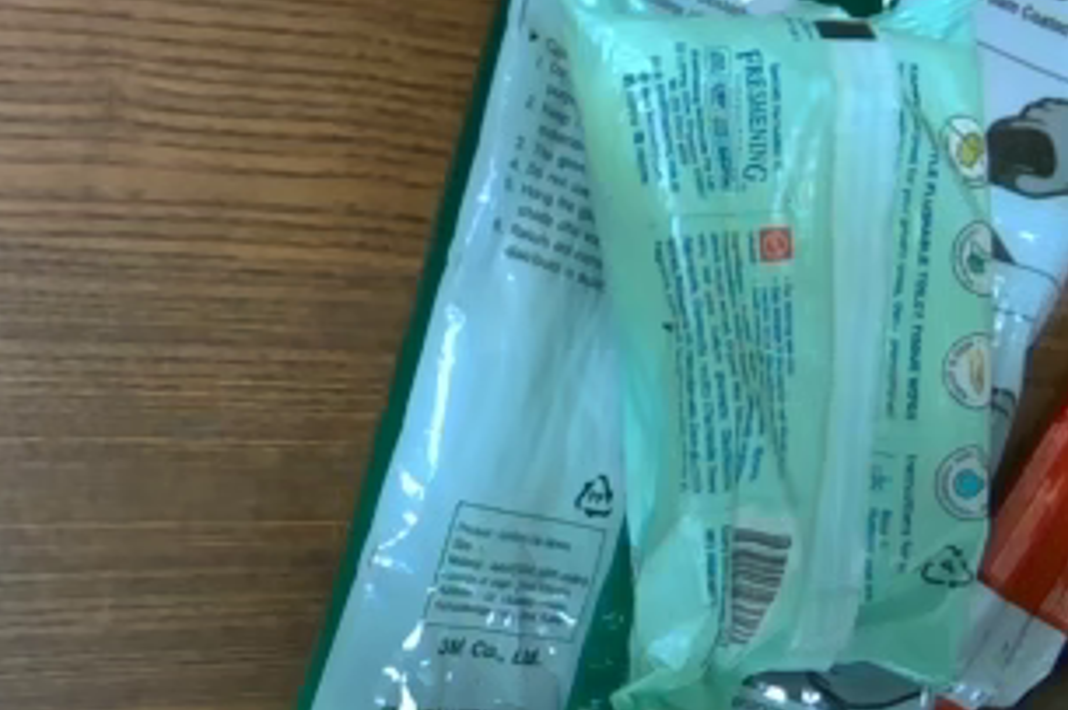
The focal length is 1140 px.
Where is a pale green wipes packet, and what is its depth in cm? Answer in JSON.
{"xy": [786, 138], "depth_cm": 17.8}
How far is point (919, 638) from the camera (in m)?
0.204
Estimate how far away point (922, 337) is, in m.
0.190
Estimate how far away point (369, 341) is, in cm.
20.6
